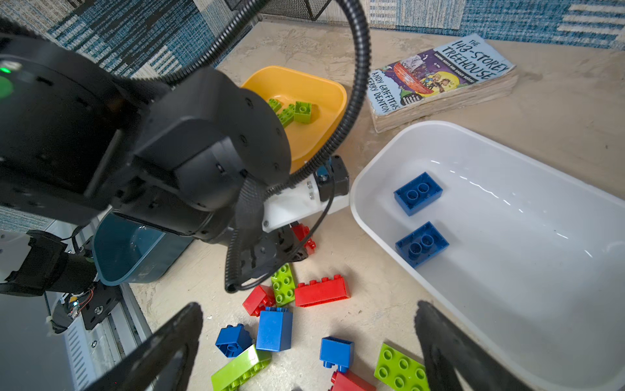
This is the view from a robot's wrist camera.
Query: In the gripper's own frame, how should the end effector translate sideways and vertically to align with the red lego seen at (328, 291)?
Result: Shift 2.2 centimeters to the right and 13.2 centimeters down.
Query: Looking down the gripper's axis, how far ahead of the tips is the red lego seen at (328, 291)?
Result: Estimated 12.9 centimeters.
